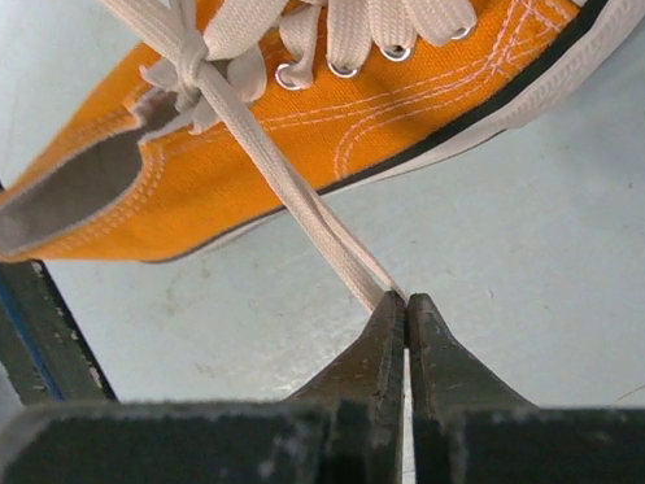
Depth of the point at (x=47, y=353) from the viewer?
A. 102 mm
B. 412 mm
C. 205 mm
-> B
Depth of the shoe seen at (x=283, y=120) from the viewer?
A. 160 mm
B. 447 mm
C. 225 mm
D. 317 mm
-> A
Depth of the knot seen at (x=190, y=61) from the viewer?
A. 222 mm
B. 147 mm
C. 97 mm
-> B
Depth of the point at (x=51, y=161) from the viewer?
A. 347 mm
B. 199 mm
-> B
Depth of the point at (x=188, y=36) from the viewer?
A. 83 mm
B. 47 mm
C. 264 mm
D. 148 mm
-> D
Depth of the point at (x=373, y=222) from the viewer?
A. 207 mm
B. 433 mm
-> A
